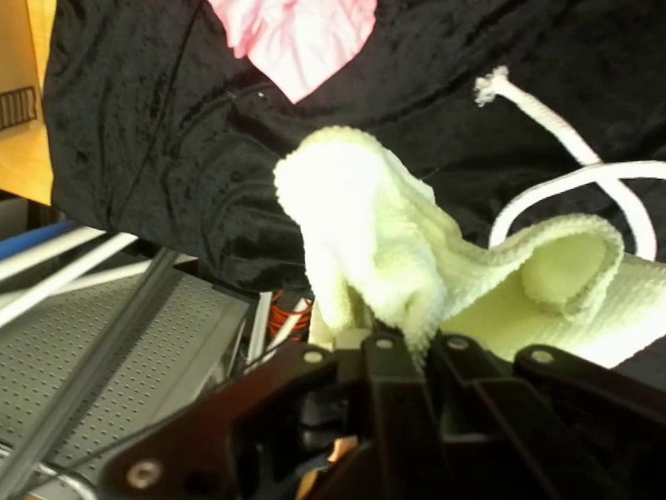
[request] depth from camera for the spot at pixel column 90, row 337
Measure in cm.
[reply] About 120.5 cm
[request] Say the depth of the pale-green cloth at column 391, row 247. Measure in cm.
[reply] About 15.0 cm
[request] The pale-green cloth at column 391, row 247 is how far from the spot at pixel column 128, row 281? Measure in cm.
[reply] About 139.4 cm
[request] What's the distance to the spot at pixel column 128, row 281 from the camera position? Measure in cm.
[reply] About 140.6 cm
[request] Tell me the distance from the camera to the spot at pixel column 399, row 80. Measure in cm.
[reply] About 48.0 cm
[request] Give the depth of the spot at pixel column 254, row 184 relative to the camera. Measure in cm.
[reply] About 55.4 cm
